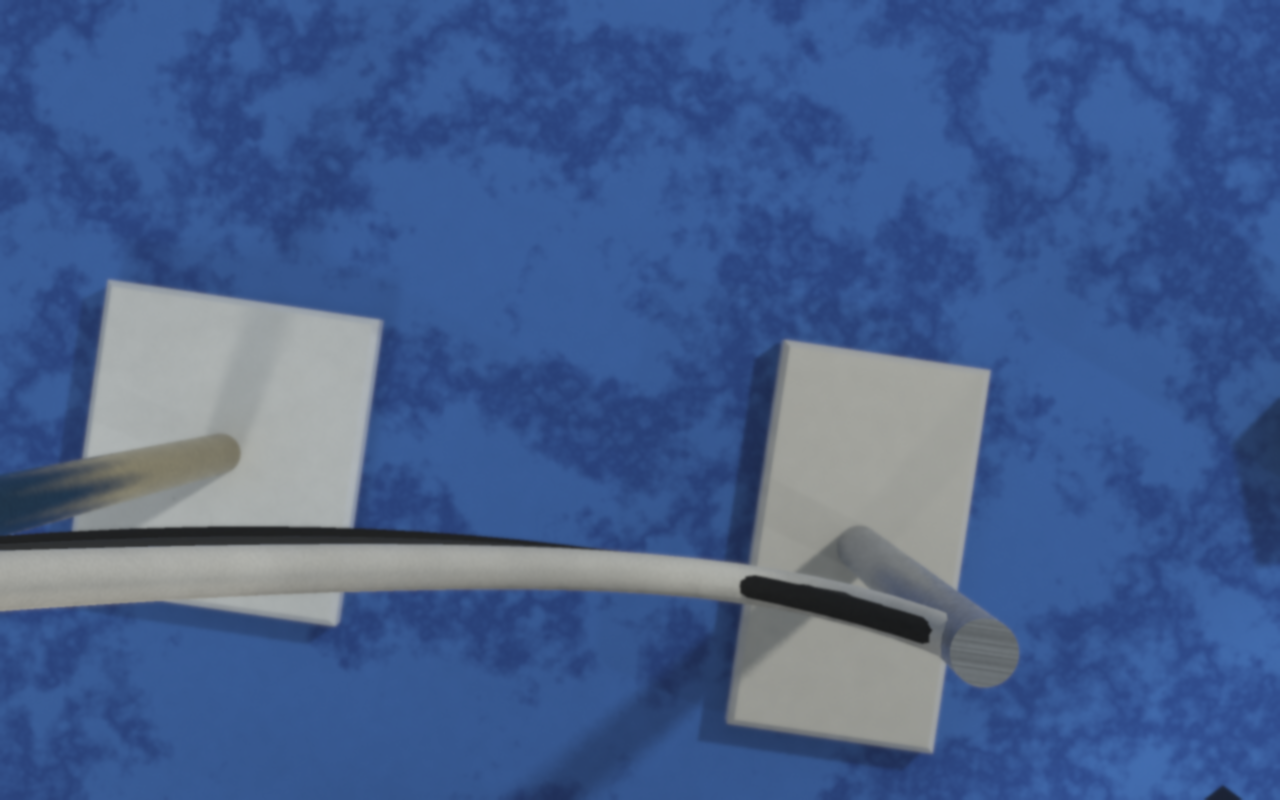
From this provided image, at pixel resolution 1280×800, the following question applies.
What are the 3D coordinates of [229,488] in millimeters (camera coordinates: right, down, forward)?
(-133, 29, 681)

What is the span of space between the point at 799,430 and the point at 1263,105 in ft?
0.62

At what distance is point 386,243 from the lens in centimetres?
69.5

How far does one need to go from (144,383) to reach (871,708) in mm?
258

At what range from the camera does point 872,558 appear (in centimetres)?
59.7

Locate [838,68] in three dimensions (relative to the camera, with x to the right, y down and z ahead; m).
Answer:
(0.065, -0.109, 0.694)

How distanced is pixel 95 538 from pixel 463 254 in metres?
0.31

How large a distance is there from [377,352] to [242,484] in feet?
0.20

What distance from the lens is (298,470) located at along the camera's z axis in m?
0.68

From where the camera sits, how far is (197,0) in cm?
69.3

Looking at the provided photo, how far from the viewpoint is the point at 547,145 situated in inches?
27.34

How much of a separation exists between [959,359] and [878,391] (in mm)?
34

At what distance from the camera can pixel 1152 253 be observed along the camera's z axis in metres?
0.70

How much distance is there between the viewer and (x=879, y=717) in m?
0.68

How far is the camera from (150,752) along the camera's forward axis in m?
0.70

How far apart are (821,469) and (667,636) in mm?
76

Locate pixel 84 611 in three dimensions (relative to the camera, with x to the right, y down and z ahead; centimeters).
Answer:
(-18.4, 7.0, 69.7)

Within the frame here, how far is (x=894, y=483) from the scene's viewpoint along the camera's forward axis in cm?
68.2
